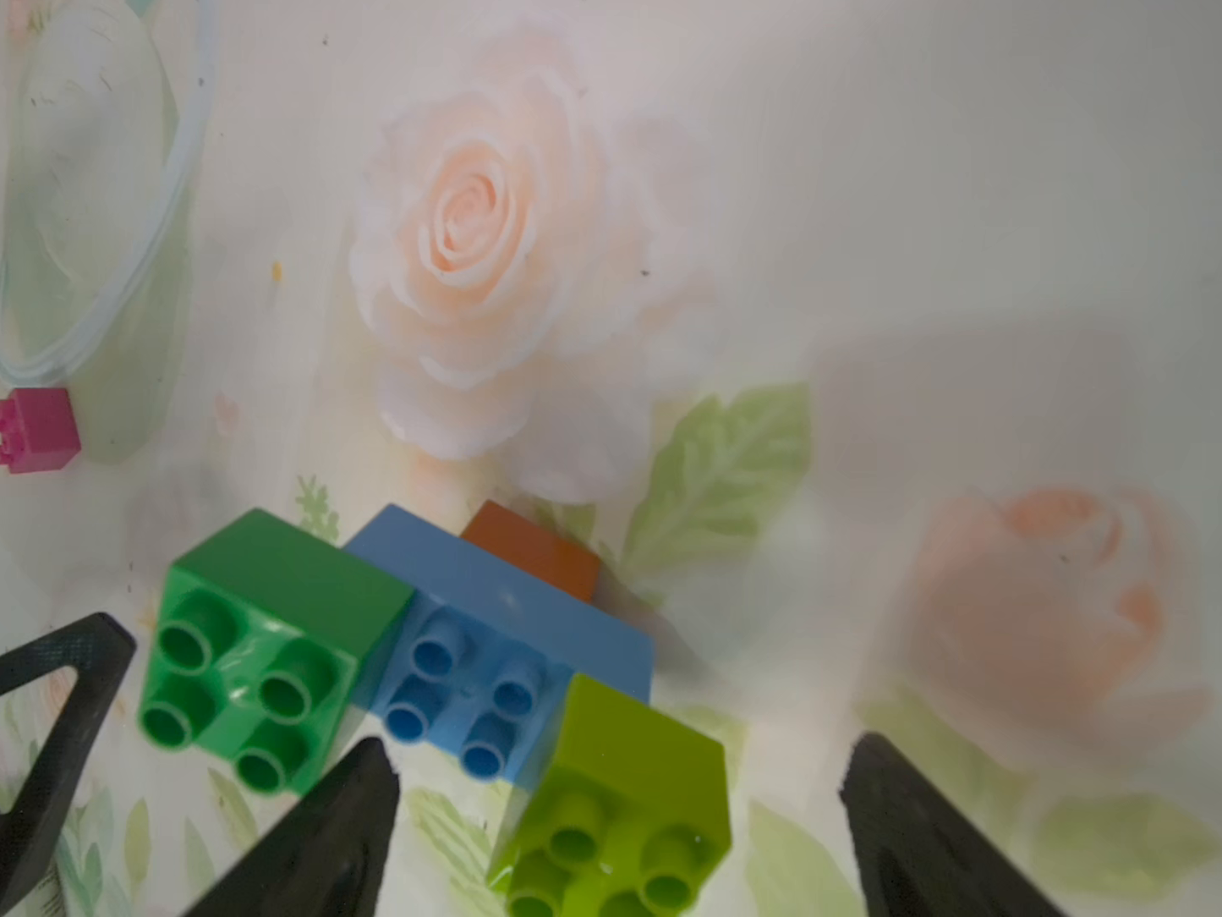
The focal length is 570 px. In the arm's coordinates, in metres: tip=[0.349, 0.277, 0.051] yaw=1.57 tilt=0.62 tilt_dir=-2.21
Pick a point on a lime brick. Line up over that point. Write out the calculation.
Lime brick: pixel (632, 771)
Spot straight below the gripper: (622, 757)
Error right in the image ≈ 0.005 m
Error up in the image ≈ 0.003 m
Image right, in the arm's axes = (cos(yaw), sin(yaw)) = (cos(1.57), sin(1.57)) = (0.001, 1.000)
Image up, in the arm's axes = (-sin(yaw), cos(yaw)) = (-1.000, 0.001)
Move = error right · image right + error up · image up = 0.005 · (0.001, 1.000) + 0.003 · (-1.000, 0.001) = (-0.003, 0.005) m
Goal = tip + move = (0.349, 0.277) + (-0.003, 0.005) = (0.346, 0.282) m
Length of the move = √((-0.003)² + 0.005²) = 0.006 m
Lined up already (within 0.02 m)? 0.006 < 0.02, so yes
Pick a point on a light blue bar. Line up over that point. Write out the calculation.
Light blue bar: pixel (491, 604)
Spot straight below the gripper: (622, 757)
Error right in the image ≈ -0.031 m
Error up in the image ≈ 0.018 m
Image right, in the arm's axes = (cos(yaw), sin(yaw)) = (cos(1.57), sin(1.57)) = (0.001, 1.000)
Image up, in the arm's axes = (-sin(yaw), cos(yaw)) = (-1.000, 0.001)
Move = error right · image right + error up · image up = -0.031 · (0.001, 1.000) + 0.018 · (-1.000, 0.001) = (-0.018, -0.031) m
Goal = tip + move = (0.349, 0.277) + (-0.018, -0.031) = (0.331, 0.246) m
Length of the move = √((-0.018)² + (-0.031)²) = 0.036 m
Lined up already (within 0.02 m)? 0.036 ≥ 0.02, so no
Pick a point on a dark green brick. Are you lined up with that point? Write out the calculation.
Dark green brick: pixel (260, 604)
Spot straight below the gripper: (622, 757)
Error right in the image ≈ -0.050 m
Error up in the image ≈ 0.025 m
Image right, in the arm's axes = (cos(yaw), sin(yaw)) = (cos(1.57), sin(1.57)) = (0.001, 1.000)
Image up, in the arm's axes = (-sin(yaw), cos(yaw)) = (-1.000, 0.001)
Move = error right · image right + error up · image up = -0.050 · (0.001, 1.000) + 0.025 · (-1.000, 0.001) = (-0.025, -0.050) m
Goal = tip + move = (0.349, 0.277) + (-0.025, -0.050) = (0.324, 0.227) m
Length of the move = √((-0.025)² + (-0.050)²) = 0.056 m
Lined up (within 0.02 m)? 0.056 ≥ 0.02, so no
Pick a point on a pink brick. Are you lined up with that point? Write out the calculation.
Pink brick: pixel (36, 431)
Spot straight below the gripper: (622, 757)
Error right in the image ≈ -0.337 m
Error up in the image ≈ 0.030 m
Image right, in the arm's axes = (cos(yaw), sin(yaw)) = (cos(1.57), sin(1.57)) = (0.001, 1.000)
Image up, in the arm's axes = (-sin(yaw), cos(yaw)) = (-1.000, 0.001)
Move = error right · image right + error up · image up = -0.337 · (0.001, 1.000) + 0.030 · (-1.000, 0.001) = (-0.030, -0.337) m
Goal = tip + move = (0.349, 0.277) + (-0.030, -0.337) = (0.319, -0.060) m
Length of the move = √((-0.030)² + (-0.337)²) = 0.338 m
Lined up (within 0.02 m)? 0.338 ≥ 0.02, so no
